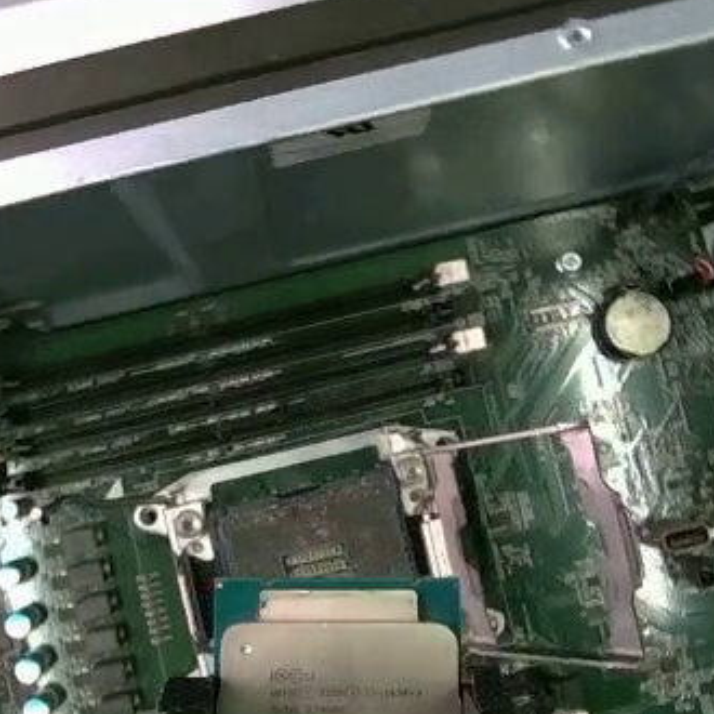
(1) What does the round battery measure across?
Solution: My estimate is 0.024 m.
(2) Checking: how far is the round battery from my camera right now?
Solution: 0.262 m or so.
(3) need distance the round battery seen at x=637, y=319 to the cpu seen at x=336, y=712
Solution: About 0.166 m, straight-line.
